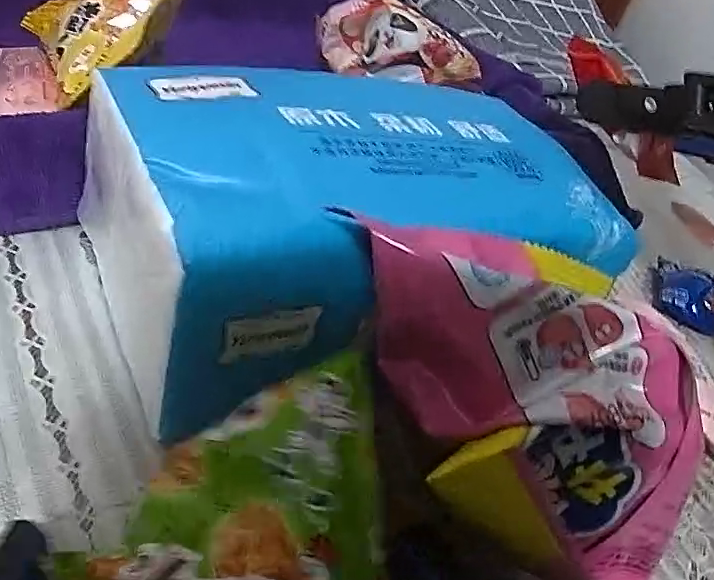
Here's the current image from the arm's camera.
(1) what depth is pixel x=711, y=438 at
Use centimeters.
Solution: About 19.8 centimeters.
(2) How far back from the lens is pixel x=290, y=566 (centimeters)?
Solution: About 8.7 centimeters.
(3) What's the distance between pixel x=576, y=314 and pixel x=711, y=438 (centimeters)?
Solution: About 13.7 centimeters.
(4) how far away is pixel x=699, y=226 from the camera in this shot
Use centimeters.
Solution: About 39.8 centimeters.
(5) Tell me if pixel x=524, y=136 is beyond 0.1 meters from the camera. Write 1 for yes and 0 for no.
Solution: 1
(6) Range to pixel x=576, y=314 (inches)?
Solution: About 4.3 inches.
